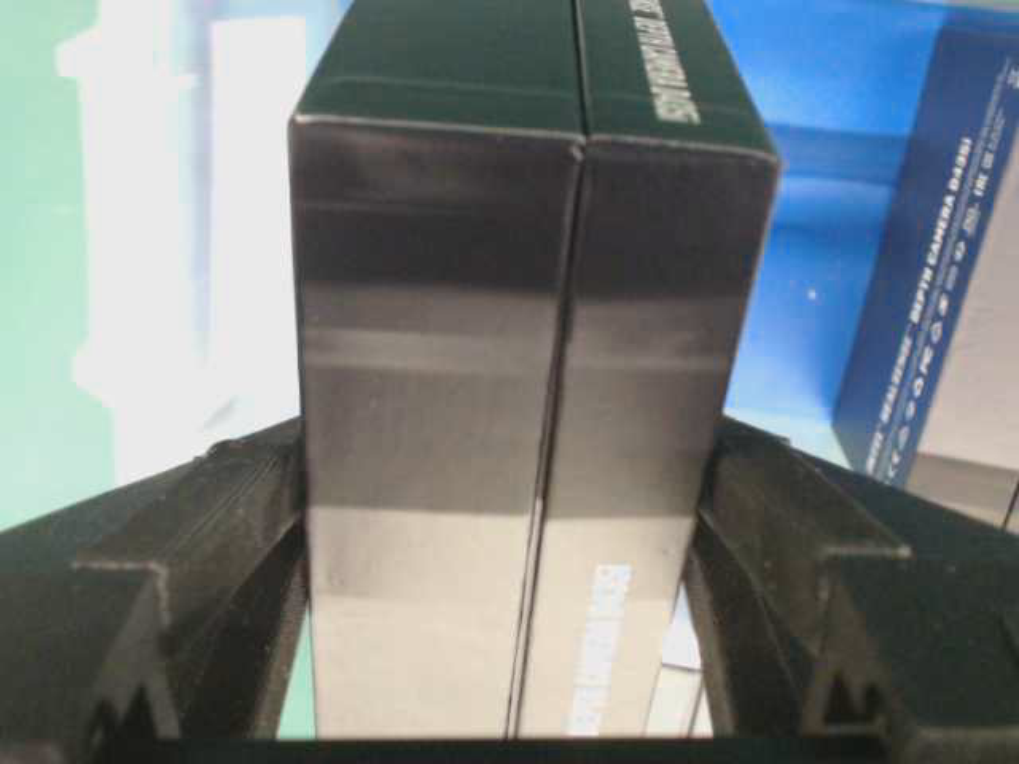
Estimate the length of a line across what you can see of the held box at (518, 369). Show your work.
Actual span: about 4.8 cm
Opposite edges: (300, 369), (730, 369)
Span in pixels = 730 - 300 = 430 px
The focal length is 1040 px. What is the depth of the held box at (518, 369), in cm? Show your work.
Distance from the camera = focal length * actual span / span in pixels = 1040 * 4.8 / 430 = 11.6 cm
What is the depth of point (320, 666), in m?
0.143
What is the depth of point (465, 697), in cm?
15.1
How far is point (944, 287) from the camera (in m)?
0.289
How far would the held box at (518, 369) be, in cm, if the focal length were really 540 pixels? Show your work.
Distance from the camera = focal length * actual span / span in pixels = 540 * 4.8 / 430 = 6.0 cm
